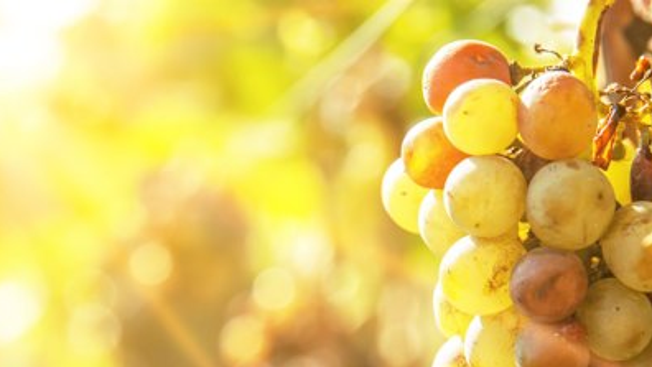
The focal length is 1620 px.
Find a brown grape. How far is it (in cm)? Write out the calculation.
Pixel: (557, 116)
Endpoints: (554, 71), (560, 157)
Size in pixels = √((560 - 554)² + (157 - 71)²) = 86 px
Actual size ≈ 1.4 cm
Depth = focal length · actual size / size in pixels = 1620 · 1.4 / 86 = 26.4 cm
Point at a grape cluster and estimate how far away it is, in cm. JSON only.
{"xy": [575, 321], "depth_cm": 27.2}
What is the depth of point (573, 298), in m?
0.266
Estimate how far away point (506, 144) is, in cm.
27.4
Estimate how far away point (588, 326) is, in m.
0.270
